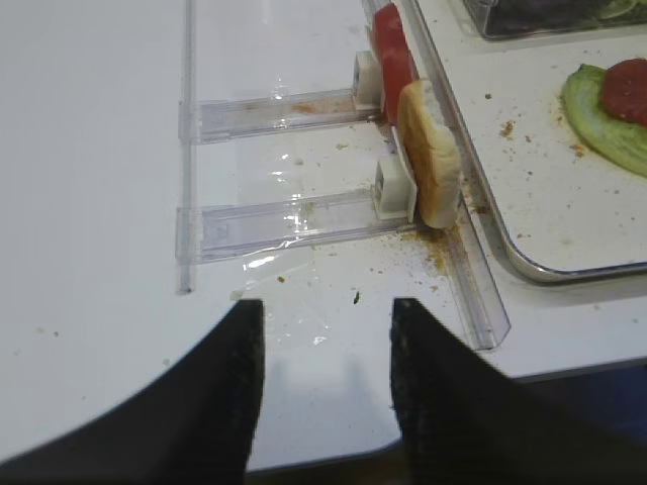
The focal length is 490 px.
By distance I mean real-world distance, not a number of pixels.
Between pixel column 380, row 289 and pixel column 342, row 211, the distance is 62 millimeters.
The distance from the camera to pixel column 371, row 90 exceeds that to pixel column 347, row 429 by 103 millimeters.
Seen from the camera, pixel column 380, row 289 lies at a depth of 301 millimeters.
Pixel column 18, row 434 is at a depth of 262 millimeters.
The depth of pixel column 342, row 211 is 333 millimeters.
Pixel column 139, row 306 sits 300 millimeters from the camera.
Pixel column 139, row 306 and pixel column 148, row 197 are 82 millimeters apart.
